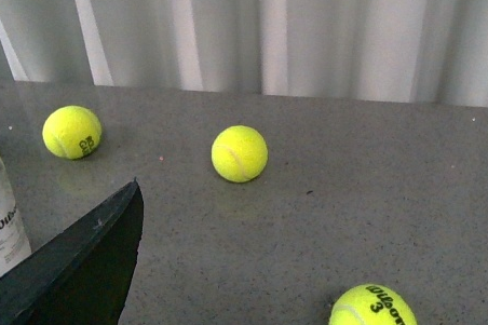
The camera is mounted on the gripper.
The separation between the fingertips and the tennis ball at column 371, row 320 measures 255mm.
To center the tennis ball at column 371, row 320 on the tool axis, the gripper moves 58mm right and 221mm down.
